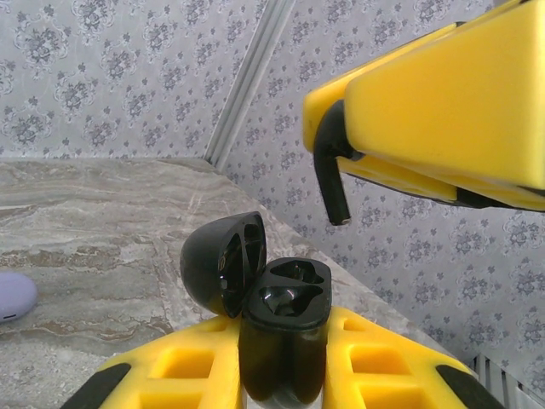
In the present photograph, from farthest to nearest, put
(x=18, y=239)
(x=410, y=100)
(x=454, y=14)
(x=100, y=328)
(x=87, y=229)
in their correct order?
(x=454, y=14), (x=87, y=229), (x=18, y=239), (x=100, y=328), (x=410, y=100)

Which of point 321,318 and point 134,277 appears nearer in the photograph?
point 321,318

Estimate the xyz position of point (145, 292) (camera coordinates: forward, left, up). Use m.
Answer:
(0.388, 0.146, -0.102)

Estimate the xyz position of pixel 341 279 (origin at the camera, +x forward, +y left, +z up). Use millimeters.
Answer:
(618, -130, -139)

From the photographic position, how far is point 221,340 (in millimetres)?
70

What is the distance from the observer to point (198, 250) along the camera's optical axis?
7.0 centimetres

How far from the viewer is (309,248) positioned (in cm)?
66.7

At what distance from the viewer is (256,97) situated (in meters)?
0.813

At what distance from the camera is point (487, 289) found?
1.939ft

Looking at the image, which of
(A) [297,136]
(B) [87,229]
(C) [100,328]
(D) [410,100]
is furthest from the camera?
(A) [297,136]

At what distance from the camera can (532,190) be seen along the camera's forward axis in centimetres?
5.7

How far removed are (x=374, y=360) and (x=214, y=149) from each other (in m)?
0.837

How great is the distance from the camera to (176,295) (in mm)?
406

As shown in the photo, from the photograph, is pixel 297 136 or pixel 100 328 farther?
pixel 297 136

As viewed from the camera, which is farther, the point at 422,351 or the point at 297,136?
the point at 297,136

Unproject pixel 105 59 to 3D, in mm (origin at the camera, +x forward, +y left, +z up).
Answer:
(535, 268, 235)

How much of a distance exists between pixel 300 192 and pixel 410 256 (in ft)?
0.890

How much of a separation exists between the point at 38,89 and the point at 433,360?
23.51 inches

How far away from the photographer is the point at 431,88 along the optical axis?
2.24 inches

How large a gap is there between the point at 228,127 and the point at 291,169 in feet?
0.666

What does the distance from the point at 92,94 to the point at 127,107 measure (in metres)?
0.072

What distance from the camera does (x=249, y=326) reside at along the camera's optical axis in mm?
68

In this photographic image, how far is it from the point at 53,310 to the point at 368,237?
0.561 m
